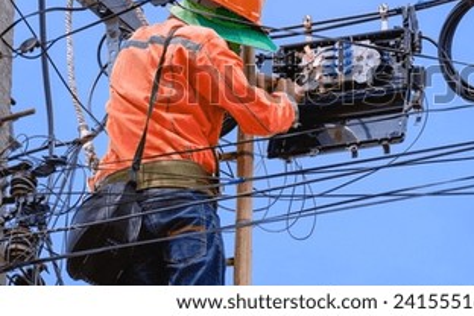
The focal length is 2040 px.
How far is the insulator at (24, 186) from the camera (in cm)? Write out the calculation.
Opposite edges: (20, 171), (20, 198)
Real size ≈ 15.6 cm
Size in the image = 198 - 171 = 27 px
Distance = focal length * real size / size in the image = 2040 * 15.6 / 27 = 1178.7 cm
